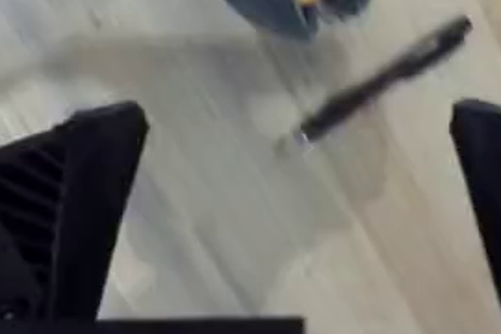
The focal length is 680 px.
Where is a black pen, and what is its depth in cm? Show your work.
Position in the image: (444, 41)
Opposite edges: (294, 138), (471, 25)
Size in the image = √((471 - 294)² + (138 - 25)²) = 210 px
True size ≈ 13.2 cm
Depth = focal length · true size / size in the image = 680 · 13.2 / 210 = 42.7 cm
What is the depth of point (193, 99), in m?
0.400
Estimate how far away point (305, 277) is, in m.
0.428
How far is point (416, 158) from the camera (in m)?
0.437
